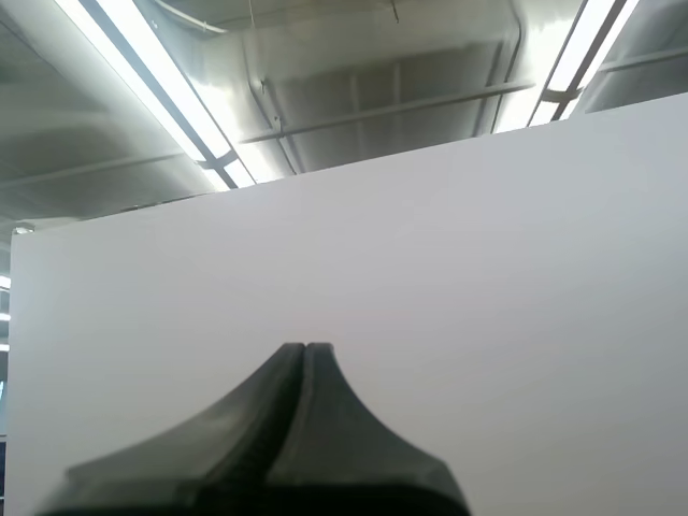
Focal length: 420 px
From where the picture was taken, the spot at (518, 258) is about 52.2 cm away.
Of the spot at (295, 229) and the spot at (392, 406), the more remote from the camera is the spot at (295, 229).
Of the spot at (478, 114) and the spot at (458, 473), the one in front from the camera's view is the spot at (458, 473).
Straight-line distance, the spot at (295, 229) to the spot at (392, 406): 28.0 cm.
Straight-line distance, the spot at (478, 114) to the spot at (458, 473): 234.7 cm.
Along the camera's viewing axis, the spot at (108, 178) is 244.3 cm out.
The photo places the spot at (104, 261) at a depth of 66.3 cm.
